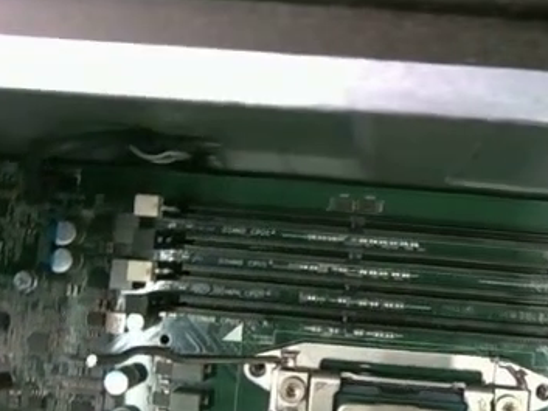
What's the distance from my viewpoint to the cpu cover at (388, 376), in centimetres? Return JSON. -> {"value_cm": 19.5}
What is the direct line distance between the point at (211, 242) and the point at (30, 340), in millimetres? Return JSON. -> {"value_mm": 70}
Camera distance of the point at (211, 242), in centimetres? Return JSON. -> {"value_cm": 20.8}
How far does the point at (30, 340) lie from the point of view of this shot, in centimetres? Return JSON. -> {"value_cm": 21.7}
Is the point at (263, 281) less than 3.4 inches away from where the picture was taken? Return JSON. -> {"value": false}
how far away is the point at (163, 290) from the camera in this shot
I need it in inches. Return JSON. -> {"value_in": 8.2}
